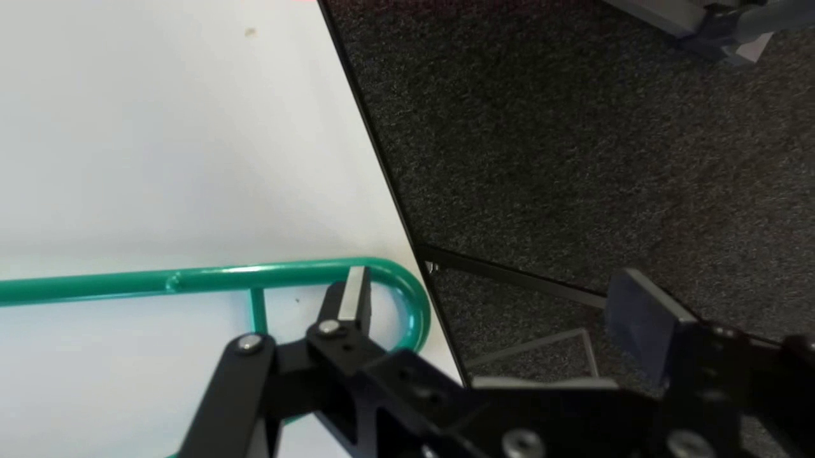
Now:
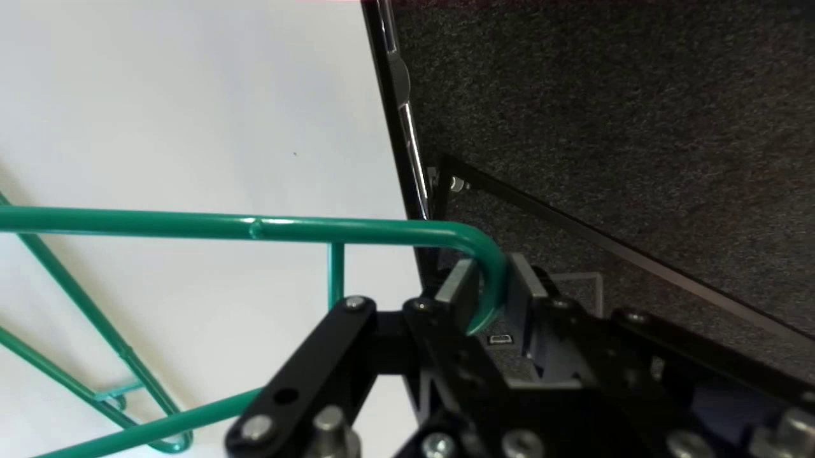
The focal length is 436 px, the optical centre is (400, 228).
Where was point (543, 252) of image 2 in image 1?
[524, 318]
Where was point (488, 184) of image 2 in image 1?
[454, 260]
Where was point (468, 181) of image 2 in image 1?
[436, 262]
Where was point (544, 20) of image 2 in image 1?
[474, 100]
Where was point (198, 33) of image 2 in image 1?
[154, 176]
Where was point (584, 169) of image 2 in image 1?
[543, 228]
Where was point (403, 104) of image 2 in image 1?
hidden
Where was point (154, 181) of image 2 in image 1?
[106, 369]
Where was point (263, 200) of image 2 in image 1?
hidden
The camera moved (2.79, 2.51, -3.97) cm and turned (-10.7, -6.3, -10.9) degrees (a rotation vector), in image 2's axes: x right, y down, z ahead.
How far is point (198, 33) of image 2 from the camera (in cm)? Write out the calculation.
Match in image 1: (154, 176)
Lens distortion: small
Without the rotation = (154, 176) rotated by (10.7, 6.3, 10.9) degrees = (225, 54)
Shift in x = 225 − 198 = 27 px
Pixels from centre = 225 − 400 = -175 px
Depth = (focal length × move right − pixels from centre × move ahead) / shift = (436 × 2.79 − (-175) × (-3.97)) / 27 = (1216.44 − 694.75) / 27 = 521.69 / 27 = 19.3 cm
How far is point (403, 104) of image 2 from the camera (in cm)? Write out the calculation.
Match in image 1: hidden, so can't triangulate
Estimated depth ≈ 75.5 cm
